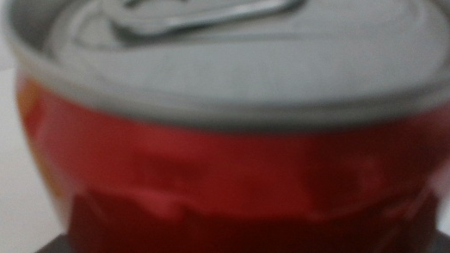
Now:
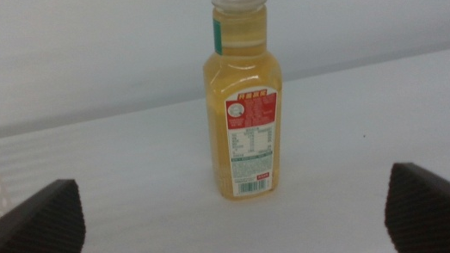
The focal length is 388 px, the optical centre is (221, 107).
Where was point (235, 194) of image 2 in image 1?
out of view
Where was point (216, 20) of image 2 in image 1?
out of view
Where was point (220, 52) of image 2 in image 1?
out of view
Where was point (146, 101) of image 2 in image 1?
out of view
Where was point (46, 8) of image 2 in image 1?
out of view
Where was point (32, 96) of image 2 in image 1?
out of view
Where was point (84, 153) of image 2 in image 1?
out of view
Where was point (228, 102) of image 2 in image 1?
out of view
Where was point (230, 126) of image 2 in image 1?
out of view
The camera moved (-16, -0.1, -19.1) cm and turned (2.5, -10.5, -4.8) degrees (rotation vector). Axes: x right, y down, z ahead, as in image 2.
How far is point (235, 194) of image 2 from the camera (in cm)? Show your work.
In image 1: out of view, so can't triangulate
Depth ≈ 35.6 cm
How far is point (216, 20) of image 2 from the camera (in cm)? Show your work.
In image 1: out of view, so can't triangulate
Depth ≈ 28.2 cm
